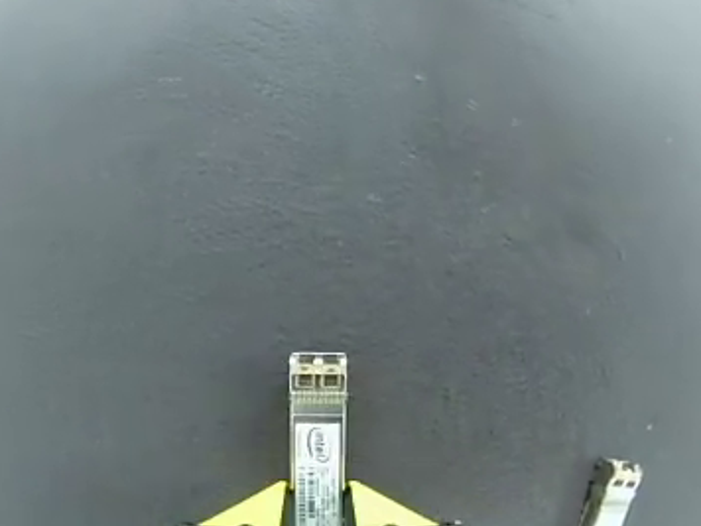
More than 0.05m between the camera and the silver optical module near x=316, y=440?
yes
